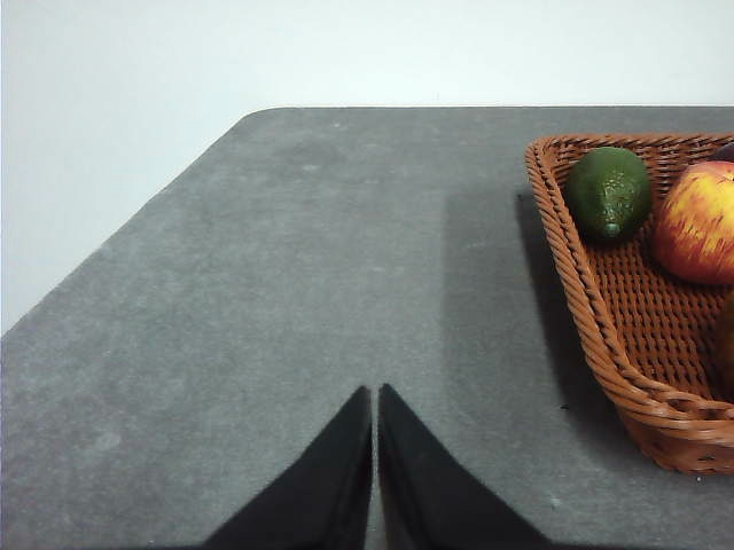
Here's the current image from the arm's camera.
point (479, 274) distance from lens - 14.4 inches
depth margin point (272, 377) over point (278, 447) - 1.5 inches
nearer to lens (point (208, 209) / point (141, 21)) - point (208, 209)
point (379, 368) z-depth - 11.5 inches
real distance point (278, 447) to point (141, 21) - 25.6 inches
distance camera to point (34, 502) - 9.0 inches
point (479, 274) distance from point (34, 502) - 11.0 inches
